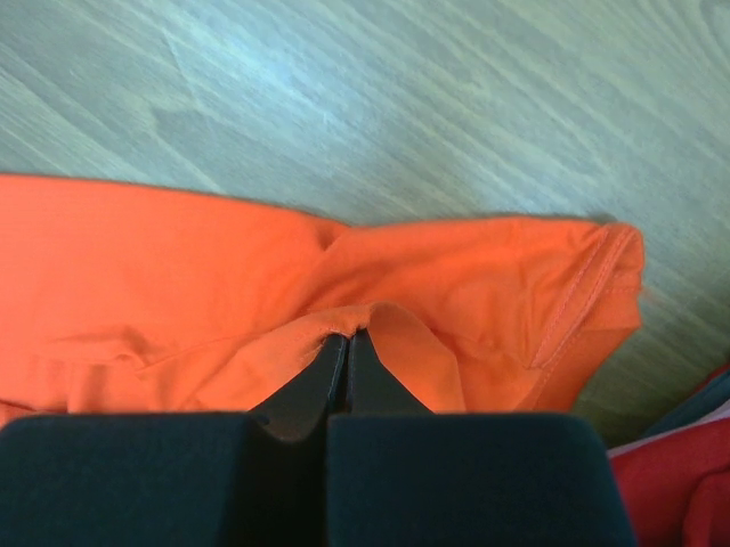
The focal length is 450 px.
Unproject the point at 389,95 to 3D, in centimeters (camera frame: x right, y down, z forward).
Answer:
(1.0, -8.3, 20.6)

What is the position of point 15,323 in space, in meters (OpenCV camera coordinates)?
(-0.205, 0.027, 0.257)

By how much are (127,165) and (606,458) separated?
255 millimetres

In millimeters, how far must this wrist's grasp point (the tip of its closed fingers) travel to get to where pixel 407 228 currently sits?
75

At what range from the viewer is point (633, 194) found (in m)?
0.201

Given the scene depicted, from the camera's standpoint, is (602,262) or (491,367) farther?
(491,367)

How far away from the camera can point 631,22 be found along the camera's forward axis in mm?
186

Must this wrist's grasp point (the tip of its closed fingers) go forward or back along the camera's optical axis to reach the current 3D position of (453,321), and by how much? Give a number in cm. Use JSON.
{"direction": "forward", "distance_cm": 5.8}

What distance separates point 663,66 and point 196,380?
0.271 m

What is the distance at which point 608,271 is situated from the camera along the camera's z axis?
18.5 cm

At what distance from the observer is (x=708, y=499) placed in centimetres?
15.4

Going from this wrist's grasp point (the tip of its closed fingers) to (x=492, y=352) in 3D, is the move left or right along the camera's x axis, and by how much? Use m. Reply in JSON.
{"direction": "right", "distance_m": 0.063}

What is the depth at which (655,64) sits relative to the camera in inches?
7.40

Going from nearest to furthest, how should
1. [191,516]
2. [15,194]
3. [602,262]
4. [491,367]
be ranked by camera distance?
[191,516] < [602,262] < [491,367] < [15,194]

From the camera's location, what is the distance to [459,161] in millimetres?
208

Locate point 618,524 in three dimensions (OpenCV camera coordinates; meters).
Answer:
(0.016, 0.016, 0.029)

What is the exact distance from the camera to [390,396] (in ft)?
0.285

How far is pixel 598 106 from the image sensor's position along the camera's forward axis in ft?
0.639

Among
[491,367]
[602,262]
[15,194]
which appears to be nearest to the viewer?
[602,262]

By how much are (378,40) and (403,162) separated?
0.181ft

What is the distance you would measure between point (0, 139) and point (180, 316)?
0.136 metres

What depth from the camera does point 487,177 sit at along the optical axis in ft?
0.683

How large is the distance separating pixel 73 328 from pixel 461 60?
248 mm

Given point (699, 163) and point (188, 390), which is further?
point (188, 390)

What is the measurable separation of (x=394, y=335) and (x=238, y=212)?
0.108 meters

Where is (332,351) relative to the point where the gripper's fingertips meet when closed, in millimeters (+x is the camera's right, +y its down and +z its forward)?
(-3, 0, -32)

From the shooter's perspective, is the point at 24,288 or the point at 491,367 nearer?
the point at 491,367
